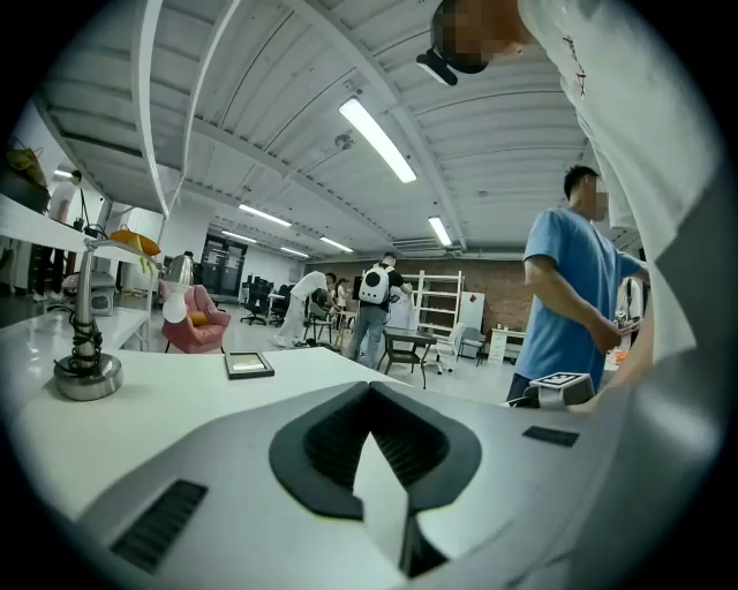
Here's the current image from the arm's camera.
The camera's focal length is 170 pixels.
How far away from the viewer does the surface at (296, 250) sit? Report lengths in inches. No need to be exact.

205 in

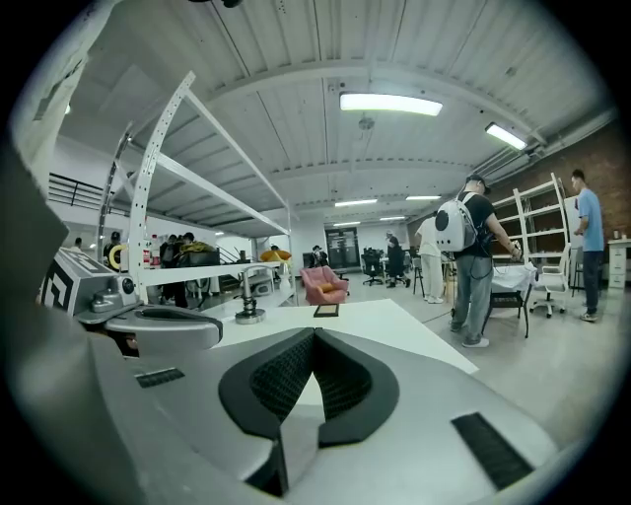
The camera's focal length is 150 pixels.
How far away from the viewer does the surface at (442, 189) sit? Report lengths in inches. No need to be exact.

148 in

